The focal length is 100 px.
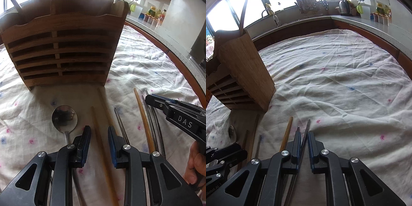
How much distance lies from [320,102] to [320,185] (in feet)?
0.390

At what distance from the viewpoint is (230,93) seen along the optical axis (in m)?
0.136

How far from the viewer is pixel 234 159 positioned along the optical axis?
0.091 metres

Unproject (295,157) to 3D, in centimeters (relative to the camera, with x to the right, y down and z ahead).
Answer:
(-1.1, 4.6, 7.3)

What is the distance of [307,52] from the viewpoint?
269mm

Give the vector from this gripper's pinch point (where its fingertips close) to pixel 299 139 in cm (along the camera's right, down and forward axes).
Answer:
(-0.3, -0.4, -2.5)

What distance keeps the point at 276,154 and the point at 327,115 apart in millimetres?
88

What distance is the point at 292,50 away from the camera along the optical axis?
307mm

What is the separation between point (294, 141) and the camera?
97mm

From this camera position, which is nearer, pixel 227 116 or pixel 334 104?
pixel 334 104

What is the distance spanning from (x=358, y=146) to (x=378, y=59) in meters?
0.227

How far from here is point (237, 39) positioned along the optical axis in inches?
3.44

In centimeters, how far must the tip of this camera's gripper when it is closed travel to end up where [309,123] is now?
2.0

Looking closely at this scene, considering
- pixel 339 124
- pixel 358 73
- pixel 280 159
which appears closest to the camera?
pixel 280 159

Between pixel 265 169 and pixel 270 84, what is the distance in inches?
6.18

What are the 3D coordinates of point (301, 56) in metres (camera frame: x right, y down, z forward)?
(-0.020, -0.135, 0.261)

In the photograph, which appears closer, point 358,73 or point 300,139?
point 300,139

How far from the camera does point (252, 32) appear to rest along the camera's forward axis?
115.1 cm

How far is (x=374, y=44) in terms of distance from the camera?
24.2 centimetres

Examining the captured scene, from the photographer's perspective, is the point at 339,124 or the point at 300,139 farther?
the point at 339,124

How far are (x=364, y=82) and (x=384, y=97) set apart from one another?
0.046 meters

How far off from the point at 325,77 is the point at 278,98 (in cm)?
9.8

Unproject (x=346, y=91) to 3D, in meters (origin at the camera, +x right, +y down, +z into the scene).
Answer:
(0.062, -0.020, 0.154)

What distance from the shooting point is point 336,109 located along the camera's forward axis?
13.8cm

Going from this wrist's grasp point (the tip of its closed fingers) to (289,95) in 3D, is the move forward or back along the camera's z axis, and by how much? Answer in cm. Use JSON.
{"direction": "forward", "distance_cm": 5.1}

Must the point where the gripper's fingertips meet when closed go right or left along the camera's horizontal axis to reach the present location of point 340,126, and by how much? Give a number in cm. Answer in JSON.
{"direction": "right", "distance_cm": 4.8}

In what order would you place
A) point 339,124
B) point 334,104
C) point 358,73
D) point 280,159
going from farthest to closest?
1. point 358,73
2. point 334,104
3. point 339,124
4. point 280,159
